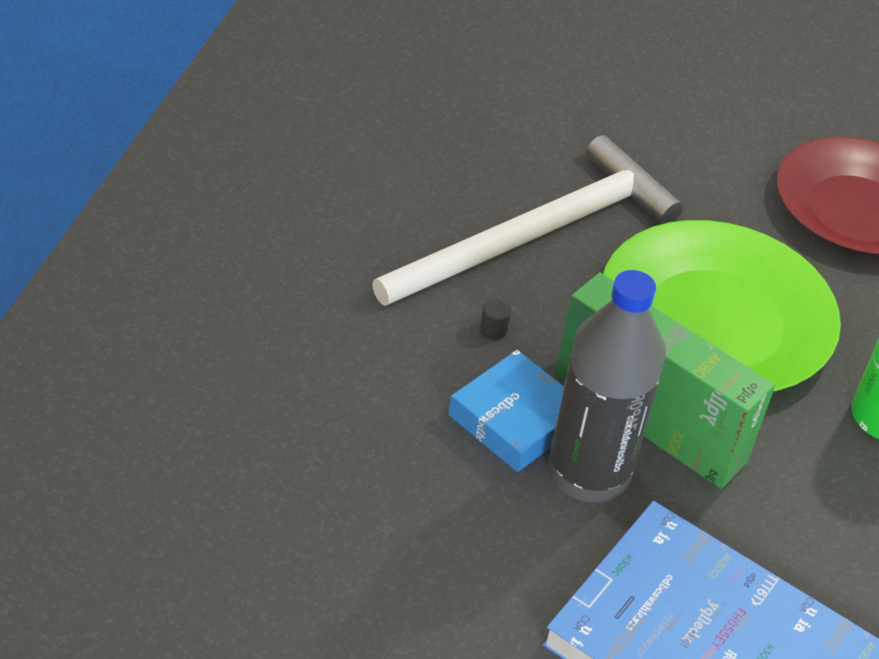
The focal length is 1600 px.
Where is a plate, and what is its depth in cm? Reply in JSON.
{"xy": [738, 294], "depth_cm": 142.5}
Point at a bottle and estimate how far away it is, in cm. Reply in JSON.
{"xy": [608, 393], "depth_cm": 116.3}
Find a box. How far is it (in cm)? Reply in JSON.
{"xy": [510, 409], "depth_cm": 128.2}
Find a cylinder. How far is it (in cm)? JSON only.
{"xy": [495, 319], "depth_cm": 134.8}
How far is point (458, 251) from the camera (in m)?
1.40
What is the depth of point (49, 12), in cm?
265.1
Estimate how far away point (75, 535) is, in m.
1.20
